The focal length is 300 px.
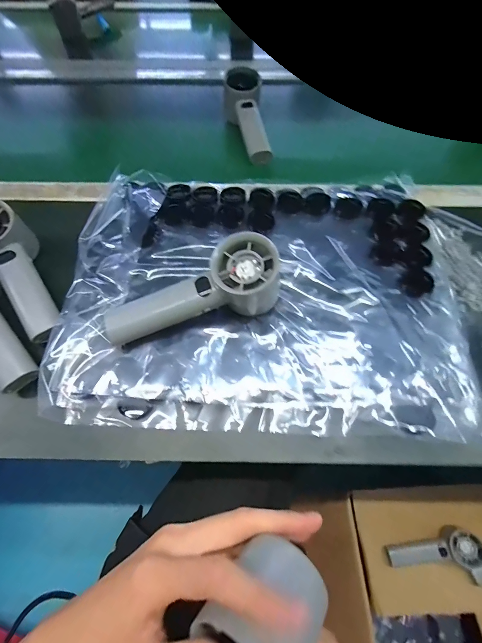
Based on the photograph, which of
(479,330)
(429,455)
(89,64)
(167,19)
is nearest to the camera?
(429,455)

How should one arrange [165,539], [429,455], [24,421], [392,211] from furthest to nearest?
1. [24,421]
2. [392,211]
3. [429,455]
4. [165,539]

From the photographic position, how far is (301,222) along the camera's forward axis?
343 millimetres

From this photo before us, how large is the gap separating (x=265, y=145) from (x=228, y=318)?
0.927 ft

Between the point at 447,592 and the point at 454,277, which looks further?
the point at 447,592

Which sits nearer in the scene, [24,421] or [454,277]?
[454,277]

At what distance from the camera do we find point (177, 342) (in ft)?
0.918

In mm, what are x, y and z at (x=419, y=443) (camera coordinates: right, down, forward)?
(154, 105, 257)

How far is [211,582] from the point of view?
147mm

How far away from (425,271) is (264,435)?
229mm

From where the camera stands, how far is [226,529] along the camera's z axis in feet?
0.614

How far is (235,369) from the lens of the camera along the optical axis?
272 millimetres

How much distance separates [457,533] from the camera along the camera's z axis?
1.749 ft

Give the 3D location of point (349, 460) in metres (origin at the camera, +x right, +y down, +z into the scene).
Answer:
(0.094, 0.120, 0.259)

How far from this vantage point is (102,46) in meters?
0.742

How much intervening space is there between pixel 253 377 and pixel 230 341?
0.129 ft

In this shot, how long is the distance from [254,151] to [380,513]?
0.723 metres

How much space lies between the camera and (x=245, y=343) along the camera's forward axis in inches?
10.96

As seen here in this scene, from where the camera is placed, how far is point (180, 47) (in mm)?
1040

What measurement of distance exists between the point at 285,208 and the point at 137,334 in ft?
0.720

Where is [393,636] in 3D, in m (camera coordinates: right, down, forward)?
(0.284, 0.589, 0.559)

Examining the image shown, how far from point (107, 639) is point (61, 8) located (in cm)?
101.0

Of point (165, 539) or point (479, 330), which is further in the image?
point (479, 330)
